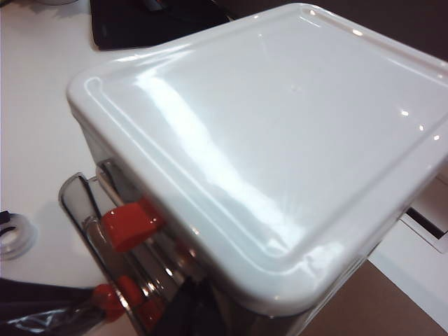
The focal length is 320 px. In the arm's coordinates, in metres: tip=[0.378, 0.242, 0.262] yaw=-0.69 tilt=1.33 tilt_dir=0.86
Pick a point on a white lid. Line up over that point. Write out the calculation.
White lid: at (283, 127)
Going straight down, the gripper lands at: (198, 290)
Gap right in the image ≈ 0.028 m
Gap up in the image ≈ 0.061 m
Image right, in the arm's axes = (cos(yaw), sin(yaw)) = (cos(-0.69), sin(-0.69)) = (0.771, -0.637)
Image up, in the arm's axes = (-sin(yaw), cos(yaw)) = (0.637, 0.771)
Move = gap right × image right + gap up × image up = 0.028 × (0.771, -0.637) + 0.061 × (0.637, 0.771) = (0.060, 0.029) m
Target = tip + move = (0.378, 0.242) + (0.060, 0.029) = (0.438, 0.271) m
Length of the move = √(0.060² + 0.029²) = 0.067 m
Lined up to begin with (within 0.02 m)? 0.067 ≥ 0.02, so no
